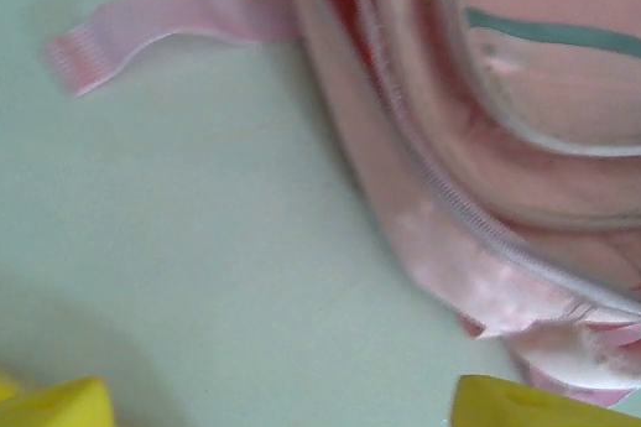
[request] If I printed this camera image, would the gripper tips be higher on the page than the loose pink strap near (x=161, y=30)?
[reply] No.
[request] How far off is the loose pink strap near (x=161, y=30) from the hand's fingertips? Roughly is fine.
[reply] Something like 18 centimetres.
